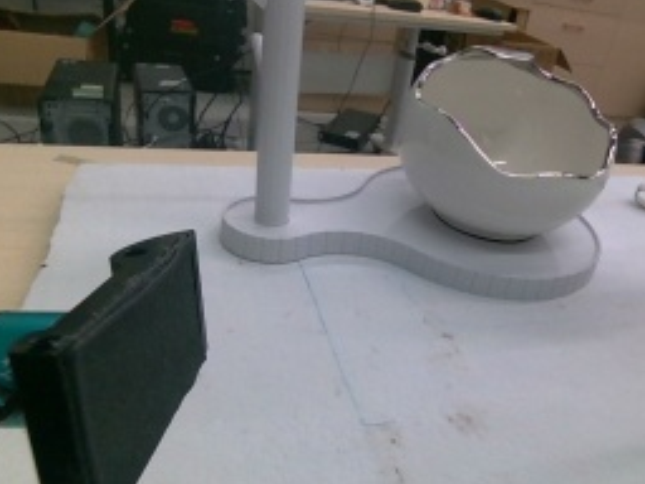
Query: What's the range from the camera to the upright post seen at (x=280, y=69) in centimeters? Round it.
Result: Its depth is about 28 centimetres.
Query: Next, the distance between the spot at pixel (x=374, y=13) and the upright post seen at (x=280, y=69). Answer in centimeters. Round it.
Result: ~126 centimetres
Query: camera to the spot at pixel (x=217, y=429) distance pls
Answer in centimeters. Round it.
Result: Close to 21 centimetres.
Query: Judging from the image, how far is the spot at pixel (x=563, y=258) from the spot at pixel (x=298, y=202) in centimeters? Round it.
Result: I'd say 17 centimetres.
Query: how far is it the spot at pixel (x=520, y=102) to the spot at pixel (x=144, y=142)
Answer in centimeters. Round it.
Result: The distance is about 146 centimetres.
